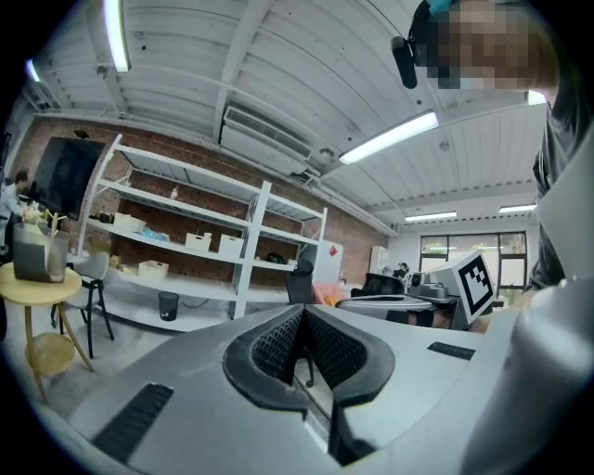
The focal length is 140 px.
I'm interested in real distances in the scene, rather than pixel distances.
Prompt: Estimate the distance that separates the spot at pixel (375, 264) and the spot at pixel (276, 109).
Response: 4.08 meters.

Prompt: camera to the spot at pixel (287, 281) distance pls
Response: 1.29 meters.

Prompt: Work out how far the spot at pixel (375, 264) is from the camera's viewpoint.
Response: 3.67 meters.

